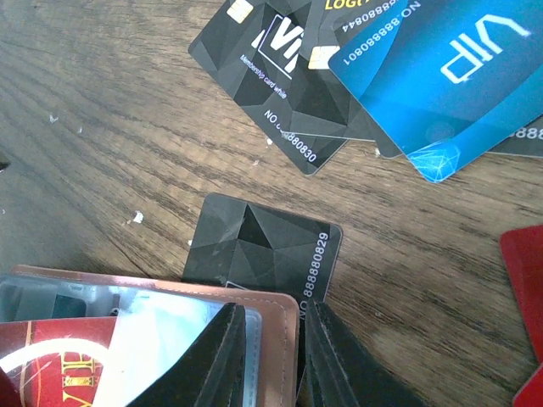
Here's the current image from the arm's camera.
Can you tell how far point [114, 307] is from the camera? 0.124 meters.
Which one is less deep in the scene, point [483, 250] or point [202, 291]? Point [483, 250] sits closer.
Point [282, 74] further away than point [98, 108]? nope
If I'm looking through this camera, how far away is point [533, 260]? The camera is 0.078 meters from point [533, 260].
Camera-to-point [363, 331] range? About 0.092 meters.
